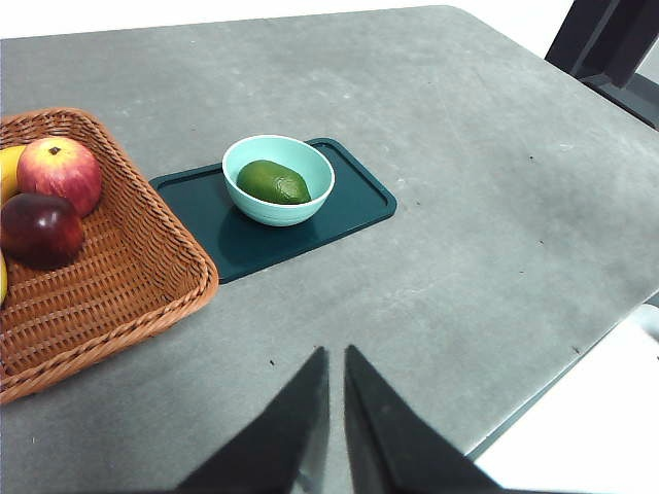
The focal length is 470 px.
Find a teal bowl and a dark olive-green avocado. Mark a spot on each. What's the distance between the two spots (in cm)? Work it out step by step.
Teal bowl: pixel (309, 201), depth ≈ 52.3 cm
Dark olive-green avocado: pixel (274, 182), depth ≈ 50.3 cm
Offset across the image ≈ 4.1 cm
Depth offset = 52.3 − 50.3 = 2.0 cm
Distance = √(offset across the image² + depth offset²) = √(4.1² + 2.0²) = 4.6 cm
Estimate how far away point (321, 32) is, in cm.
90.1
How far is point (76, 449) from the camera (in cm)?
33.6
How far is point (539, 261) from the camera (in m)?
0.58
